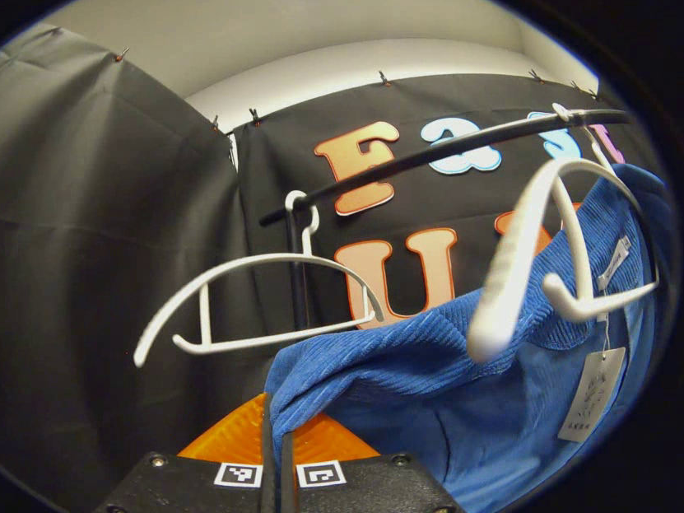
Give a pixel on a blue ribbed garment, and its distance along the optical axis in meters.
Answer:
(414, 370), 0.125 meters

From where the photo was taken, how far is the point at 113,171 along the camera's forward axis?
345mm

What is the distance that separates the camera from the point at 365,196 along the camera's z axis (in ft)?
2.360

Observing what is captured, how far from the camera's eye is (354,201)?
2.391ft

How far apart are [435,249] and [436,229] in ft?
0.194

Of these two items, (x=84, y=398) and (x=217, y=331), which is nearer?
(x=84, y=398)

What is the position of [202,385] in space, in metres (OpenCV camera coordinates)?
(-0.298, 0.337, 0.466)

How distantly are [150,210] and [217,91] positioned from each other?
5.896 feet

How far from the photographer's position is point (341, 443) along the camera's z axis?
8.2cm

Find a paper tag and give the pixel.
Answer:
(586, 394)

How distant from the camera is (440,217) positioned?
0.653 meters

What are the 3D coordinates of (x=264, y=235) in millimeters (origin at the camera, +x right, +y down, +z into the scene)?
(-246, -80, 816)

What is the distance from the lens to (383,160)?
717 millimetres

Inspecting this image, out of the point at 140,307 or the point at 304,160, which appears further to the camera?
the point at 304,160

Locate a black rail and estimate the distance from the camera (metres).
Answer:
(437,152), 0.219 metres

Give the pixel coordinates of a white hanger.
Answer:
[521,263]

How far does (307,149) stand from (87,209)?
687 millimetres

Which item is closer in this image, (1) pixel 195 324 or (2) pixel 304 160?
(1) pixel 195 324

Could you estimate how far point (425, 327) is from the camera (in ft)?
0.395

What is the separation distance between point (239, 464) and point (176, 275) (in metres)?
0.542

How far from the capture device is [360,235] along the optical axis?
0.711 m
